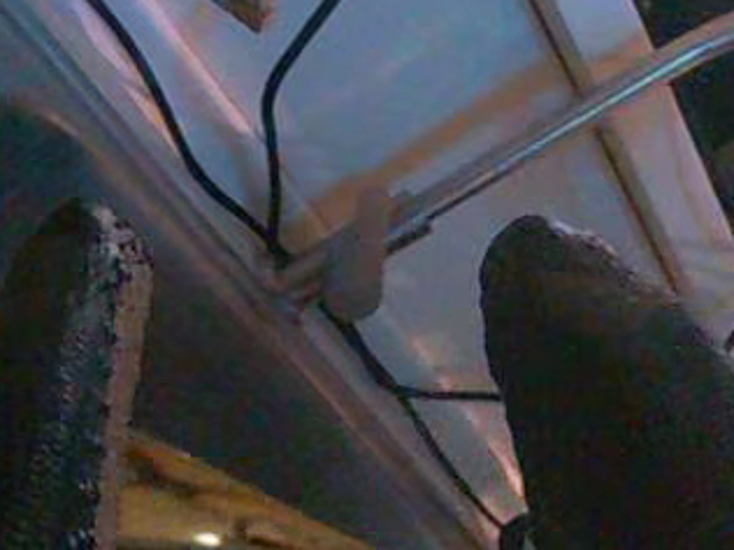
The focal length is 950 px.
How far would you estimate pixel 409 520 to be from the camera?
1.833ft

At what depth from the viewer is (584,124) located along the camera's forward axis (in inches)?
19.45

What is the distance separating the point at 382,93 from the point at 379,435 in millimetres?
195

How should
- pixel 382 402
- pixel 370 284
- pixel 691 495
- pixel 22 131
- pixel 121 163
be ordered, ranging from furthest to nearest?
1. pixel 382 402
2. pixel 370 284
3. pixel 121 163
4. pixel 22 131
5. pixel 691 495

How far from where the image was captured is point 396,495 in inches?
21.60

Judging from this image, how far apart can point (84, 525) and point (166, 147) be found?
413 millimetres

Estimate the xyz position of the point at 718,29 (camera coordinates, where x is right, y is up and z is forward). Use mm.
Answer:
(168, 119, 468)

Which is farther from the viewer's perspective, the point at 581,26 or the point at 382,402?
the point at 382,402

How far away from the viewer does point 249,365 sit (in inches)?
18.52

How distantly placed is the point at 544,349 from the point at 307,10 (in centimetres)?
41.0

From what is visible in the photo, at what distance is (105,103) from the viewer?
39.9 centimetres

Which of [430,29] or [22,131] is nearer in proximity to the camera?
[22,131]

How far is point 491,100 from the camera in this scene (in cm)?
53.2

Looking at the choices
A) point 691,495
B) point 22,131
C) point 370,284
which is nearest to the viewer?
point 691,495

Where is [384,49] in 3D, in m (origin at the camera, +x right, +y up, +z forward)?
(0.009, 0.119, 0.495)

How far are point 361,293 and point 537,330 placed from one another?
38.4cm

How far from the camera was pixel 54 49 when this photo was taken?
14.69 inches

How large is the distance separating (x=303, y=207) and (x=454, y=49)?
4.80 inches

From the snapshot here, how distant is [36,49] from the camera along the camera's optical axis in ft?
1.169

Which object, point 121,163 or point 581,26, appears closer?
point 121,163

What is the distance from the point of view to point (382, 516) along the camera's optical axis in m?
0.551

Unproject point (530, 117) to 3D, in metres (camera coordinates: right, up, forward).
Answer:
(0.092, 0.090, 0.546)

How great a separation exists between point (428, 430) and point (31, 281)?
0.598 metres
